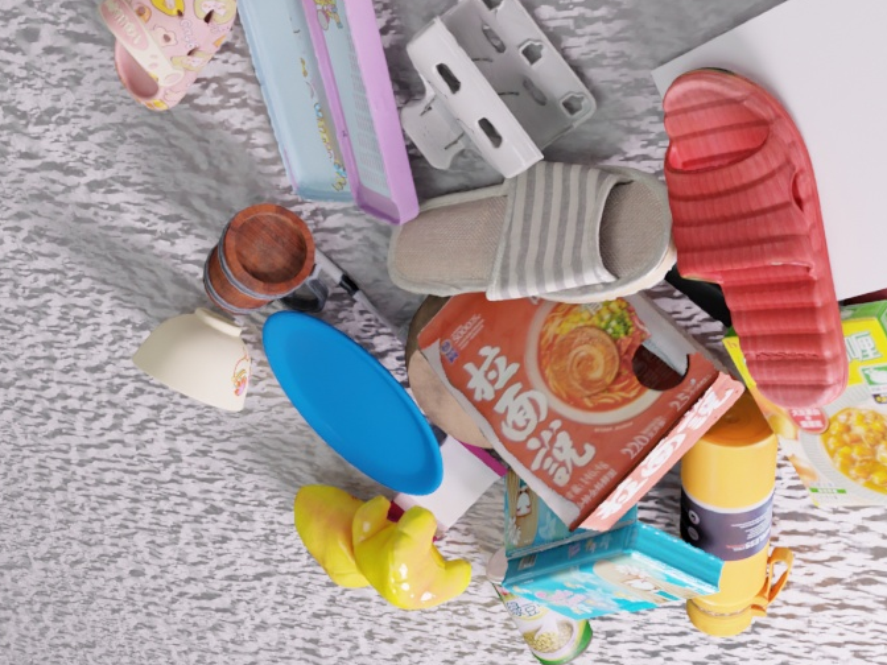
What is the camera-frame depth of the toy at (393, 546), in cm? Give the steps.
Opposite edges: (295, 525), (472, 574)
Real span across the view ~ 18.9 cm
Span in the image = sqrt((472 - 295)**2 + (574 - 525)**2) = 184 px
Focal length ~ 1210 px
Depth = focal length * real span / span in the image = 1210 * 18.9 / 184 = 124.3 cm
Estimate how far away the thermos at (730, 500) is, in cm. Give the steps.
Opposite edges: (723, 415), (744, 630)
Real span across the view ~ 18.1 cm
Span in the image = sqrt((744 - 723)**2 + (630 - 415)**2) = 216 px
Depth = focal length * real span / span in the image = 1210 * 18.1 / 216 = 101.4 cm
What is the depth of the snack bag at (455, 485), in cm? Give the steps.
Opposite edges: (461, 442), (395, 519)
Real span across the view ~ 10.2 cm
Span in the image = sqrt((461 - 395)**2 + (519 - 442)**2) = 101 px
Depth = focal length * real span / span in the image = 1210 * 10.2 / 101 = 122.2 cm
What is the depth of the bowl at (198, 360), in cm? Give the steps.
Opposite edges: (135, 353), (244, 406)
Real span across the view ~ 12.0 cm
Span in the image = sqrt((244 - 135)**2 + (406 - 353)**2) = 121 px
Depth = focal length * real span / span in the image = 1210 * 12.0 / 121 = 120.0 cm
